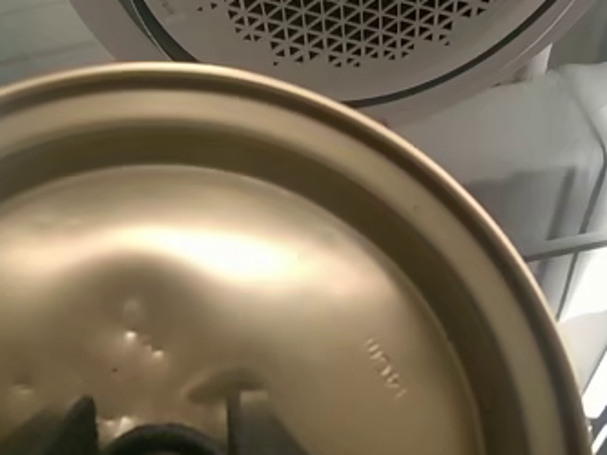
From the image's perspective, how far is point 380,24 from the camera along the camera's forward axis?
3.934 ft

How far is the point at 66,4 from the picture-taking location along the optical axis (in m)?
2.070

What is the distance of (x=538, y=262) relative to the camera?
2.189m

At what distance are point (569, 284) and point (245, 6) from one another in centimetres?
161.9

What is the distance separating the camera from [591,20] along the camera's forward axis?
6.420 feet

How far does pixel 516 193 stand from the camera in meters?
1.915

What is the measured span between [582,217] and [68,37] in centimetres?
159.8

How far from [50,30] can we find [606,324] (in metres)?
2.193

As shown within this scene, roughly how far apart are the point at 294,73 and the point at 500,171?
78.3cm

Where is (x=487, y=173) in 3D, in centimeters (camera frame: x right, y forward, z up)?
(45.9, 183.1, 13.4)

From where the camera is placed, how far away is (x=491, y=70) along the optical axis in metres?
1.347

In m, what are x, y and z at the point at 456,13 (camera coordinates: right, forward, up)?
(0.252, 1.215, 0.355)

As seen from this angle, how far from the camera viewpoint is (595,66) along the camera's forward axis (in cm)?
200.8

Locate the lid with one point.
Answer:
(367, 355)

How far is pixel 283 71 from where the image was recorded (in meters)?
1.246
